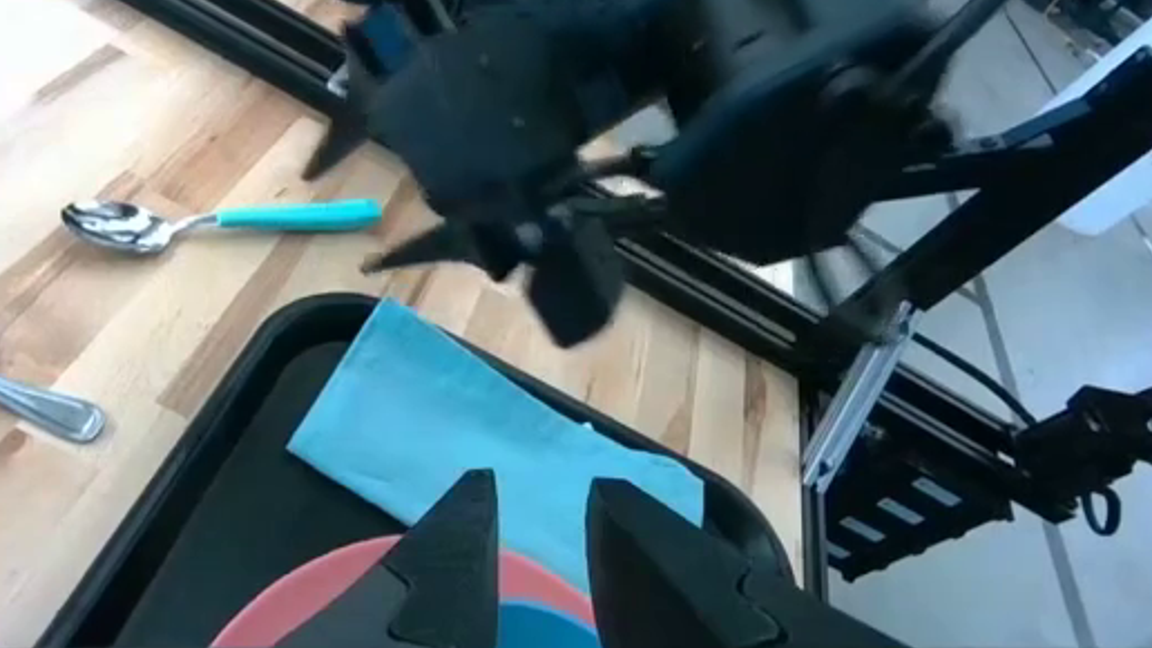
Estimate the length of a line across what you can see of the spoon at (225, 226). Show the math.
True span ~ 17.6 cm
Endpoints: (70, 228), (365, 225)
Span in pixels = sqrt((365 - 70)**2 + (228 - 225)**2) = 295 px
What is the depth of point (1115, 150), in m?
0.416
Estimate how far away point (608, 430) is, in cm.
46.2
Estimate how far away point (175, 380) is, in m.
0.376
